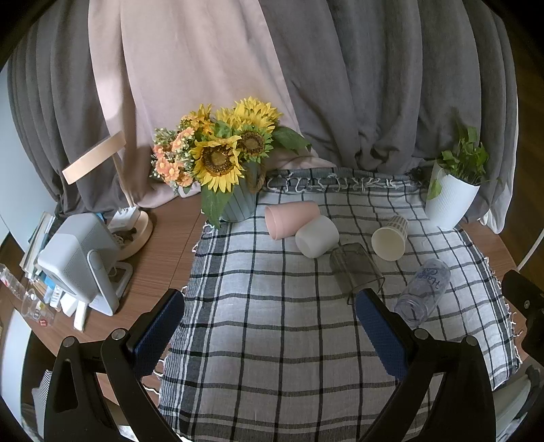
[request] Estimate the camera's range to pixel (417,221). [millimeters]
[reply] 437 mm
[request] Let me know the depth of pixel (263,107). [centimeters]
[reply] 36.7 cm
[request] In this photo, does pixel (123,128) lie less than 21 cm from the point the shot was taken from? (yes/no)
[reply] no
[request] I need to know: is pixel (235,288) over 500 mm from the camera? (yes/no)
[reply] no
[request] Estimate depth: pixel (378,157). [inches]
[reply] 20.1 in
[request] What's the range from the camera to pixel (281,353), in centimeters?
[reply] 27.8 cm
